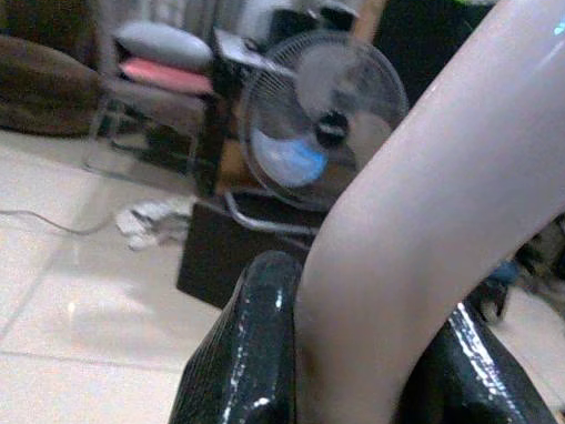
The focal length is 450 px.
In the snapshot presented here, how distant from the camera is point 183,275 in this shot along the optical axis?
1.221 m

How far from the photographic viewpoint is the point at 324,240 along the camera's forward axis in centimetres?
6.6

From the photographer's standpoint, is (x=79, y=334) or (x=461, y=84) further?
(x=79, y=334)

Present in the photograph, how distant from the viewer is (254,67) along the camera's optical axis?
1149 mm

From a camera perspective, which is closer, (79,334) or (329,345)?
(329,345)

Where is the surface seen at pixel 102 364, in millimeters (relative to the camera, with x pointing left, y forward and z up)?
(381, 961, -324)

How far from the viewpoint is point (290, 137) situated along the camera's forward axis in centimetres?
109.2

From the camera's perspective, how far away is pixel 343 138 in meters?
1.076

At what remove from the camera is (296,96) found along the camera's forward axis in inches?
41.79

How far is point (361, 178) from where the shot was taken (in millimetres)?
66

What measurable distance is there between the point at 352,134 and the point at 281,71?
0.224m

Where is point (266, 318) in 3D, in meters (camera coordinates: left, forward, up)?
(0.002, 0.062, -0.015)

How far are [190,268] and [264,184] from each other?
0.305 meters

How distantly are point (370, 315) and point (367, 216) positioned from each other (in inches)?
0.52

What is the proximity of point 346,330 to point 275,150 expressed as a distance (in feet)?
3.442

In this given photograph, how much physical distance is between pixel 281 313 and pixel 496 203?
0.106 feet

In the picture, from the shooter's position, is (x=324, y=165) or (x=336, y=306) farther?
(x=324, y=165)

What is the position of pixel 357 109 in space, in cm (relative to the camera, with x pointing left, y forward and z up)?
(-18.1, 108.2, 24.5)

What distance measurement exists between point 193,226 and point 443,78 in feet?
3.717

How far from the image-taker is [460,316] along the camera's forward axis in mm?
66

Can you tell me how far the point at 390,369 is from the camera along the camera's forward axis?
0.062 m
